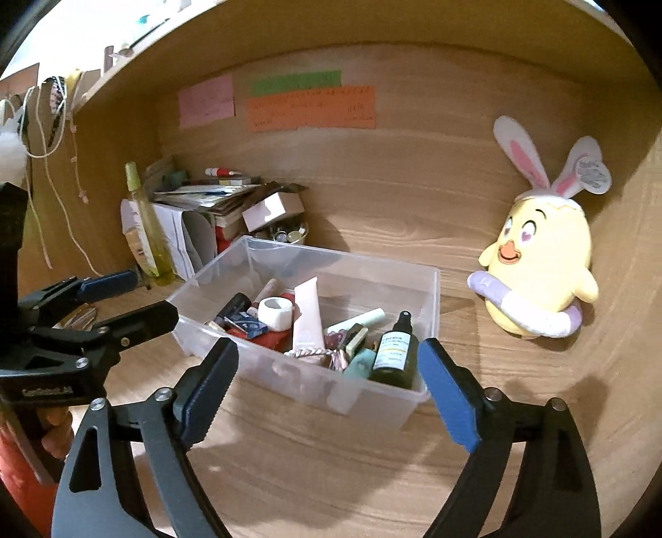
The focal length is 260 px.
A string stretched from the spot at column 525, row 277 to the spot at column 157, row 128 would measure 0.709 m.
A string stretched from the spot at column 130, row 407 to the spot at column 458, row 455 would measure 0.237 m.
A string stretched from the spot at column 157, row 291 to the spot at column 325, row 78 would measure 0.437 m.
